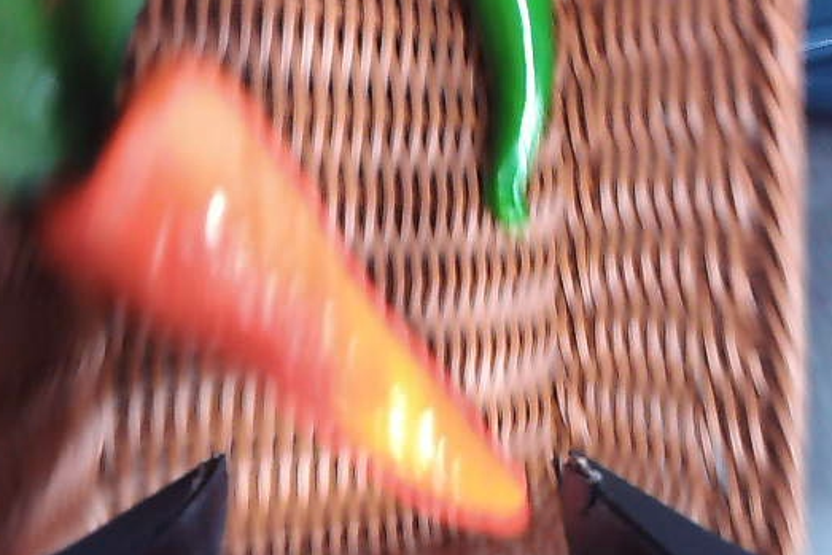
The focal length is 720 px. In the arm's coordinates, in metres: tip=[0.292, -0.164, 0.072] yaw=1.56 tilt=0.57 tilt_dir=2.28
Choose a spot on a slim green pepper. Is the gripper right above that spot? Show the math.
Slim green pepper: at (514, 77)
Spot straight below the gripper: (396, 477)
Gap right in the image ≈ 0.055 m
Gap up in the image ≈ 0.095 m
Image right, in the arm's axes = (cos(yaw), sin(yaw)) = (cos(1.56), sin(1.56)) = (0.011, 1.000)
Image up, in the arm's axes = (-sin(yaw), cos(yaw)) = (-1.000, 0.011)
Move = gap right × image right + gap up × image up = 0.055 × (0.011, 1.000) + 0.095 × (-1.000, 0.011) = (-0.094, 0.056) m
Target = tip + move = (0.292, -0.164) + (-0.094, 0.056) = (0.198, -0.108) m
Length of the move = √((-0.094)² + 0.056²) = 0.109 m
Lined up (within 0.02 m)? 0.109 ≥ 0.02, so no
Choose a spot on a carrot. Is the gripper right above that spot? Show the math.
Carrot: at (276, 309)
Spot straight below the gripper: (396, 477)
Gap right in the image ≈ -0.020 m
Gap up in the image ≈ 0.031 m
Image right, in the arm's axes = (cos(yaw), sin(yaw)) = (cos(1.56), sin(1.56)) = (0.011, 1.000)
Image up, in the arm's axes = (-sin(yaw), cos(yaw)) = (-1.000, 0.011)
Move = gap right × image right + gap up × image up = -0.020 × (0.011, 1.000) + 0.031 × (-1.000, 0.011) = (-0.031, -0.020) m
Target = tip + move = (0.292, -0.164) + (-0.031, -0.020) = (0.261, -0.184) m
Length of the move = √((-0.031)² + (-0.020)²) = 0.037 m
Lined up (within 0.02 m)? 0.037 ≥ 0.02, so no
